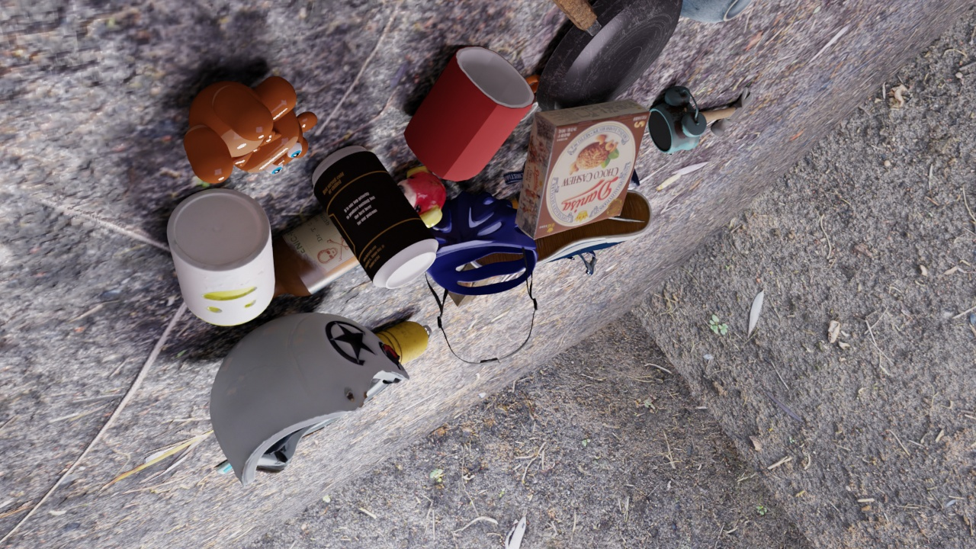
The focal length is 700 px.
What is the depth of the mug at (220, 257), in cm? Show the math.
Edges: (220, 189), (220, 326)
Real size ≈ 12.0 cm
Apparent size = 326 − 189 = 137 px
Depth = focal length × real size ÷ apparent size = 700 × 12.0 ÷ 137 = 61.3 cm
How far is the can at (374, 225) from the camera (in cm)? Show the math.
Edges: (329, 155), (417, 278)
Real size ≈ 14.3 cm
Apparent size = √((417 − 329)² + (278 − 155)²) = 151 px
Depth = focal length × real size ÷ apparent size = 700 × 14.3 ÷ 151 = 66.3 cm
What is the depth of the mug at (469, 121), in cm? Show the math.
Edges: (510, 63), (426, 167)
Real size ≈ 12.9 cm
Apparent size = √((510 − 426)² + (167 − 63)²) = 134 px
Depth = focal length × real size ÷ apparent size = 700 × 12.9 ÷ 134 = 67.4 cm
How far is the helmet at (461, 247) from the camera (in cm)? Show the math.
Edges: (478, 191), (481, 364)
Real size ≈ 22.4 cm
Apparent size = √((481 − 478)² + (364 − 191)²) = 173 px
Depth = focal length × real size ÷ apparent size = 700 × 22.4 ÷ 173 = 90.6 cm
